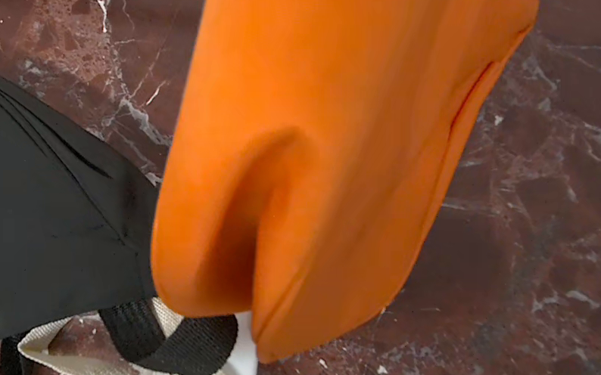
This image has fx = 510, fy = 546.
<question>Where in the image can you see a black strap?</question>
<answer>172,342</answer>
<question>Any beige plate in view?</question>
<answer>No</answer>
